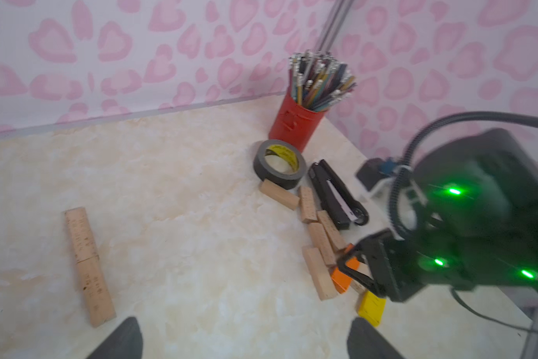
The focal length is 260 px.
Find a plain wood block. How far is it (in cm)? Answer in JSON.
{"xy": [271, 190], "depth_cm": 49.0}
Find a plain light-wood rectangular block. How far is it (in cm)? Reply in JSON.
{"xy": [308, 216], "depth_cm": 47.5}
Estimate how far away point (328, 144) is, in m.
0.66
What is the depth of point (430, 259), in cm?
25.0
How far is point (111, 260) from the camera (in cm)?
34.9
